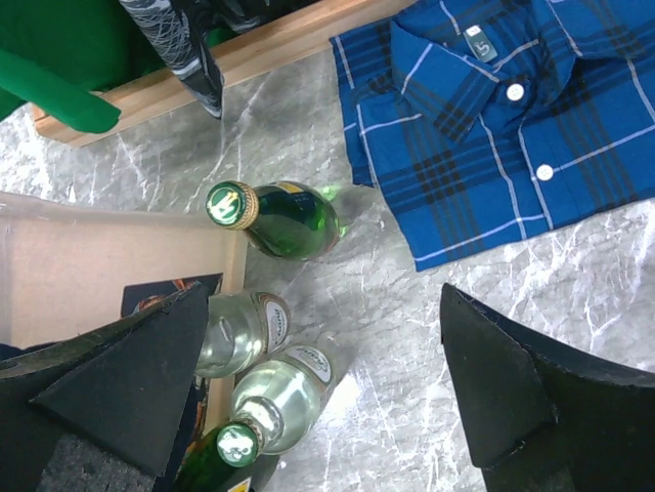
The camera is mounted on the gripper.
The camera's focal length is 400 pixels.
Of the surface at (86, 166) and the surface at (466, 195), the one nearer the lens is the surface at (466, 195).
A straight line from the surface at (243, 405) to the surface at (614, 320) would be 322 mm long.
The camera sees the surface at (243, 405) at a depth of 266 mm.
Looking through the camera, the surface at (431, 384) is about 381 mm away.
Seen from the camera, the surface at (614, 320) lies at a depth of 351 mm.
The distance from the camera to the surface at (217, 112) comes out to 336 mm.
